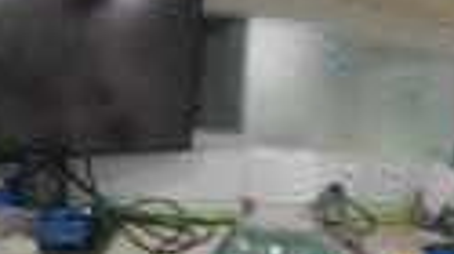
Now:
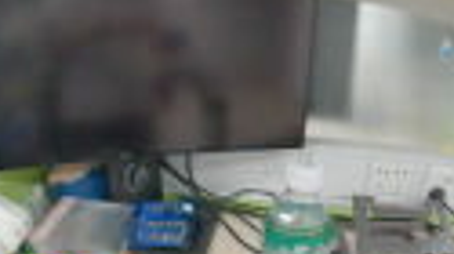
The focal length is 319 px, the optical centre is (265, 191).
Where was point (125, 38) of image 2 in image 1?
[40, 52]
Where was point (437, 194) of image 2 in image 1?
[335, 188]
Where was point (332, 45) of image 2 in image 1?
[221, 58]
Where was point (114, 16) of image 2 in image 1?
[33, 33]
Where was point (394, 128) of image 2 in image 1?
[285, 132]
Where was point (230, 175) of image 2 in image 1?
[129, 185]
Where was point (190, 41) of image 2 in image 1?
[91, 54]
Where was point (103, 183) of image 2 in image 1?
[18, 191]
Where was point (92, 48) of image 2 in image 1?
[14, 61]
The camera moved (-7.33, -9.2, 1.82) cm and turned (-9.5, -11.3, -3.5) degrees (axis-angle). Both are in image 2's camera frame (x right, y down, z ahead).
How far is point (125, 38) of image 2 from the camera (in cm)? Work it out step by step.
Same point in image 1: (40, 52)
Lens distortion: too large to triangulate
Depth: about 36.7 cm
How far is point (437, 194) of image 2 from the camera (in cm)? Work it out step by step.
Same point in image 1: (335, 188)
Lens distortion: too large to triangulate
Depth: about 54.9 cm
